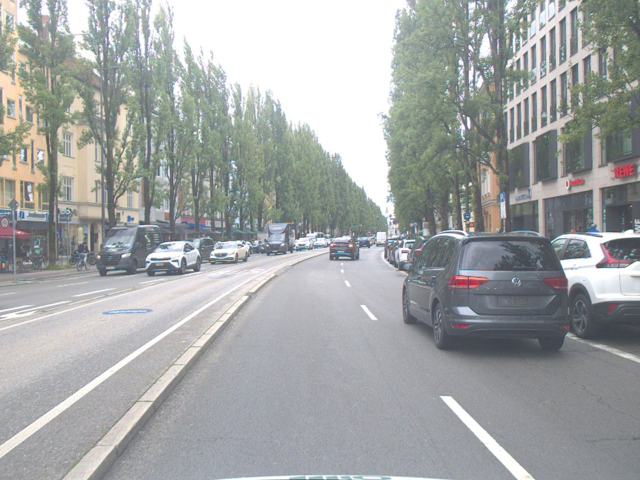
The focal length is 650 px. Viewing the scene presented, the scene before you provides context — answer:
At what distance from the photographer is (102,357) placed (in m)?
7.92

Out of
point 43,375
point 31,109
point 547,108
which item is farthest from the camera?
point 31,109

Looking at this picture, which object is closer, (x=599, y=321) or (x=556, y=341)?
(x=556, y=341)

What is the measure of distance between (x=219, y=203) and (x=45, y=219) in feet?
78.9

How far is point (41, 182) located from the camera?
51.6 meters

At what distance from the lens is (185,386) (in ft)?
21.9

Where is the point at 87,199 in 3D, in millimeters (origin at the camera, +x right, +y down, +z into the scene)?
(-20916, -3518, 57641)

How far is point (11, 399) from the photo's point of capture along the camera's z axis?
19.3ft

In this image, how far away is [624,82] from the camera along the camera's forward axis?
18680 millimetres

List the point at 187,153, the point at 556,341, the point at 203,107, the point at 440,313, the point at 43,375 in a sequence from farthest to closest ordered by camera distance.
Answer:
1. the point at 203,107
2. the point at 187,153
3. the point at 440,313
4. the point at 556,341
5. the point at 43,375

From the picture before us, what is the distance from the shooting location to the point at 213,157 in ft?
235

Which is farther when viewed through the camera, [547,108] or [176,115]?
[176,115]

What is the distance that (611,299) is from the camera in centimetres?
984

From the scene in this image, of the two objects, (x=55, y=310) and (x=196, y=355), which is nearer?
(x=196, y=355)

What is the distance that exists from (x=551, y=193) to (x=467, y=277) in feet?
132

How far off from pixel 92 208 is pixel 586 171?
41266mm

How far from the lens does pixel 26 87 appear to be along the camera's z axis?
42575 mm

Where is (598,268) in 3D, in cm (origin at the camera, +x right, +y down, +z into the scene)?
(436, 42, 1021)

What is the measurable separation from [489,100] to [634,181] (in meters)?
8.66

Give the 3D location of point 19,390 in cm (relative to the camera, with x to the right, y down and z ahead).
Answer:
(-289, 138, 617)

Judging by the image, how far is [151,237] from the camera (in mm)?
37622

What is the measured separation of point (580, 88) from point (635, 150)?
16697 millimetres

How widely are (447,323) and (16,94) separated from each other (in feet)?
158
